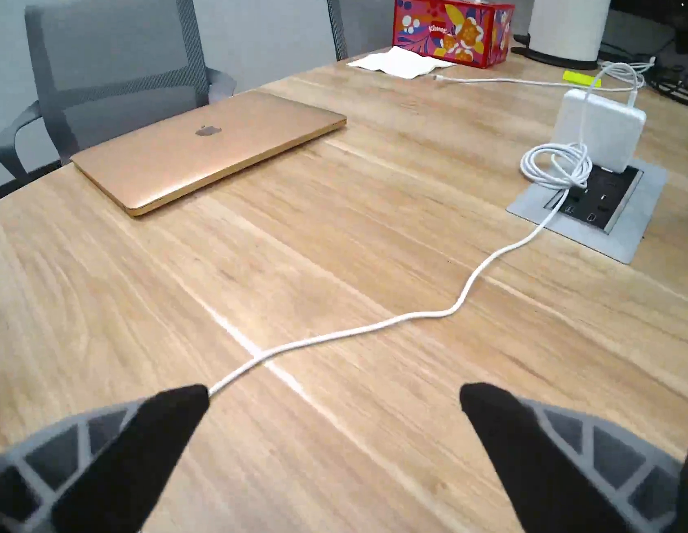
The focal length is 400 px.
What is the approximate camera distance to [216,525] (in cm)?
17.6

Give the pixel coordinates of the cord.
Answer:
[422,316]

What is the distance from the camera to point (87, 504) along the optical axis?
0.06m

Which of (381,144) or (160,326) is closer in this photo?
(160,326)

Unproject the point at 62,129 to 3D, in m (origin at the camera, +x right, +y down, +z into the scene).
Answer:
(-0.780, -0.387, 1.007)

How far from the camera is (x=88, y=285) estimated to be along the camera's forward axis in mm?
305

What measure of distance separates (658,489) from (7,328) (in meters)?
0.38

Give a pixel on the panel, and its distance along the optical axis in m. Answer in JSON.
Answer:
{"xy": [635, 224], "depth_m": 0.365}

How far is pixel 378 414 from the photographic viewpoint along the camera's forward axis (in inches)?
8.78

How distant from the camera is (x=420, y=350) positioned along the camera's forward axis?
25.7cm

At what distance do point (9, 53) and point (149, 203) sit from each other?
77.01 inches

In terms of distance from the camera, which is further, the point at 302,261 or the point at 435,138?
the point at 435,138

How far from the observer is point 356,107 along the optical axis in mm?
598

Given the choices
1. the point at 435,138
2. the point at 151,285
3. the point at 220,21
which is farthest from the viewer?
the point at 220,21

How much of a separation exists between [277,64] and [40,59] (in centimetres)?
134.0

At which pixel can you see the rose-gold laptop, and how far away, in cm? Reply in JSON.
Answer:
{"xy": [211, 156], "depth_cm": 44.6}

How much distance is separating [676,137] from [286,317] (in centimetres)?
67.1

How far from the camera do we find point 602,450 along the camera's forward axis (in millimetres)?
72

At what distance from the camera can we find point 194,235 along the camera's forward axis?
354 mm

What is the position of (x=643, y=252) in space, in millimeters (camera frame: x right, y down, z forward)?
(272, -15, 336)
